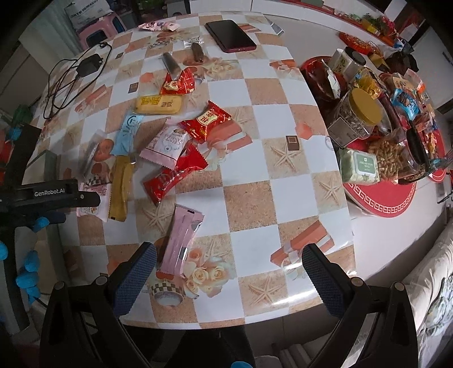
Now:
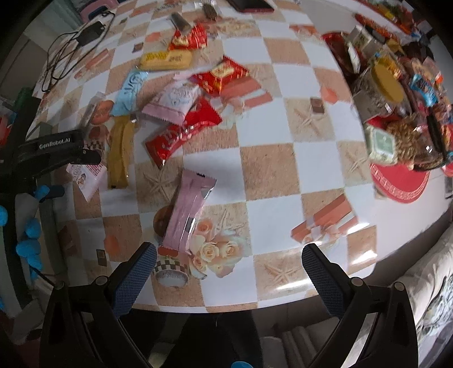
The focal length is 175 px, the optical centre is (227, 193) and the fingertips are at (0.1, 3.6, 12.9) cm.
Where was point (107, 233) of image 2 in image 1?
[110, 259]
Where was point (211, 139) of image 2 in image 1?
[198, 180]
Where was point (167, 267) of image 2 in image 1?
[164, 288]
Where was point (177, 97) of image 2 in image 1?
[169, 143]
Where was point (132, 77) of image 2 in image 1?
[130, 120]
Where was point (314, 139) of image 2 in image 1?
[290, 174]
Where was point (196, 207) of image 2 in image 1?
[188, 238]
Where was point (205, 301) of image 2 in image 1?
[198, 317]
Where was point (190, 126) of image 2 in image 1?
[181, 171]
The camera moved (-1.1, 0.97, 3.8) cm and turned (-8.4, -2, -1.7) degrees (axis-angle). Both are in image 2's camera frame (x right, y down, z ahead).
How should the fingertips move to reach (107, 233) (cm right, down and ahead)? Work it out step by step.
Match in image 1: (110, 259)
Lens distortion: too large to triangulate
Depth ≈ 20.4 cm
Right of the camera ≈ -17.4 cm
Down from the camera ≈ 5.8 cm
From the fingertips = (right, down, depth) - fingertips = (-17.4, 5.8, 20.4) - (0.1, 3.6, 12.9) = (-17.5, 2.2, 7.5) cm
Between the fingers? no
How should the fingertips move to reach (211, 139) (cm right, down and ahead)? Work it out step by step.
Match in image 1: (198, 180)
Lens distortion: too large to triangulate
Depth ≈ 20.1 cm
Right of the camera ≈ -2.0 cm
Down from the camera ≈ -6.3 cm
From the fingertips = (right, down, depth) - fingertips = (-2.0, -6.3, 20.1) - (0.1, 3.6, 12.9) = (-2.1, -9.9, 7.2) cm
Between the fingers? no
